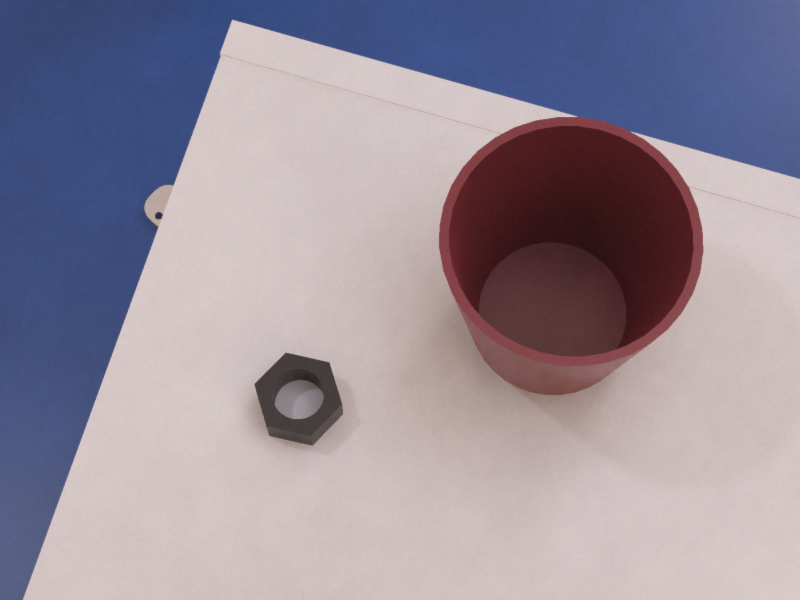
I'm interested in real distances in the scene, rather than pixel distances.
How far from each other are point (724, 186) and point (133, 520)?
23.1 cm

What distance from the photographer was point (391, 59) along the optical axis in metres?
0.993

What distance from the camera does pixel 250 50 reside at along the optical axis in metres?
0.692

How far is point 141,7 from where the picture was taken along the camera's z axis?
1002 mm

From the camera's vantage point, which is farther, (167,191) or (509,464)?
(167,191)

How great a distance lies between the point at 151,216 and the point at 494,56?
191mm

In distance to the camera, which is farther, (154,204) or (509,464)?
(154,204)

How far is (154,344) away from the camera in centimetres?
66.0

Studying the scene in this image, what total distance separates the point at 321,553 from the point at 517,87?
16.03 inches

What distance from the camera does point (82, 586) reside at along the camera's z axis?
25.01 inches

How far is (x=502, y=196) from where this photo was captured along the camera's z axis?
0.627m

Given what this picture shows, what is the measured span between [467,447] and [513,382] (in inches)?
1.04

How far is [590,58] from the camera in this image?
0.994 metres

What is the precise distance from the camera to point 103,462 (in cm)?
64.8

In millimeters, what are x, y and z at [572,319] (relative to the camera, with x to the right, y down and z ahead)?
(58, 7, 659)

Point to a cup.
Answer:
(568, 250)

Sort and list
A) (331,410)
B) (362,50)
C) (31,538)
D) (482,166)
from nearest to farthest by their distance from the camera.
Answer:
(482,166)
(331,410)
(31,538)
(362,50)

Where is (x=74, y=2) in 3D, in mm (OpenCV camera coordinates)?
(-166, -152, 1003)
